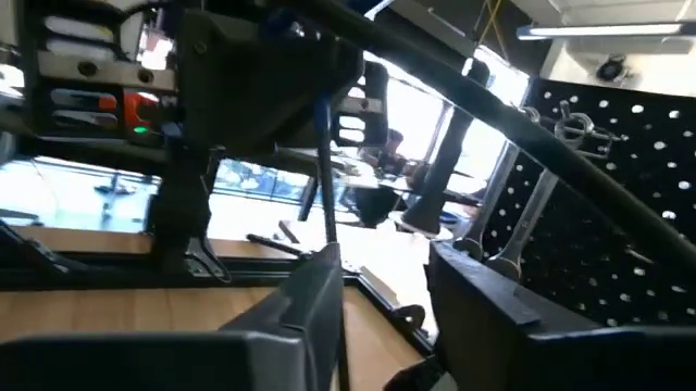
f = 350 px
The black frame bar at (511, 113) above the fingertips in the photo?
Yes.
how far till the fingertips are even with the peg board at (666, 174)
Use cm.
Approximately 17.3 cm.
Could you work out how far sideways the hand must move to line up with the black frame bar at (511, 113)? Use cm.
2.5 cm right, approximately.
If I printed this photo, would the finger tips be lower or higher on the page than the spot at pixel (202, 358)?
In the photo, the finger tips appear higher than the spot at pixel (202, 358).
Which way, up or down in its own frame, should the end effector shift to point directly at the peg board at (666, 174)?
Go down.
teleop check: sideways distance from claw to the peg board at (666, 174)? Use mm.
It's 239 mm right.
